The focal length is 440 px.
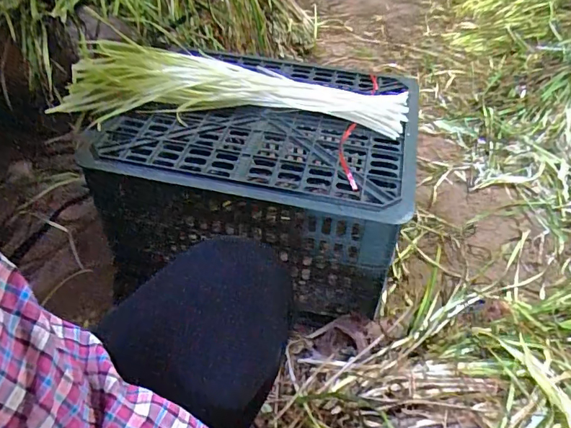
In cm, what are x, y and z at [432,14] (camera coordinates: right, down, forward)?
(60.3, -82.3, 180.2)

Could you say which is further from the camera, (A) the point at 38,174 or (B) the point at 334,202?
(A) the point at 38,174

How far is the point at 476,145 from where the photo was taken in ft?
3.778

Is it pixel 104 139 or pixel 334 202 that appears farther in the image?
pixel 104 139

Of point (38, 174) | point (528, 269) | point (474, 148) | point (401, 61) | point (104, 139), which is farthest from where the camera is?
point (401, 61)

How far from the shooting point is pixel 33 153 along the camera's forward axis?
3.329 feet

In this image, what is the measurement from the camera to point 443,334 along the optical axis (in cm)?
77.1

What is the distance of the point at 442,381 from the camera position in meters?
0.648

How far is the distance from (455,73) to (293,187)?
1067mm

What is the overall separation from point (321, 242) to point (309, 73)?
1.219 ft

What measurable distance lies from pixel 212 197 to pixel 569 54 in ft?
3.605

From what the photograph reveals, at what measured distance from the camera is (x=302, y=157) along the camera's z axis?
652 mm

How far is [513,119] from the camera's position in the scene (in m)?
1.155

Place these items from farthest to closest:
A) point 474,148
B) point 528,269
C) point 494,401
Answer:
point 474,148 > point 528,269 > point 494,401

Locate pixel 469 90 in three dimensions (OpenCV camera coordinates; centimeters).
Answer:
(57.0, -38.3, 135.7)

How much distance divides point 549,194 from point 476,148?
0.677 feet

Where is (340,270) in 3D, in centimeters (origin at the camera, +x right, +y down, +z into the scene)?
(8.7, 8.9, 69.1)

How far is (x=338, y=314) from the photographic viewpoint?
76.4 centimetres

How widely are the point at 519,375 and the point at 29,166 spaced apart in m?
1.068

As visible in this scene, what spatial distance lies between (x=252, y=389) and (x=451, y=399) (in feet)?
1.397

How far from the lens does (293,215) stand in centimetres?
61.0

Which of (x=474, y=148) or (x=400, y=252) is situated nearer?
(x=400, y=252)

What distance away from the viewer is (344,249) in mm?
650
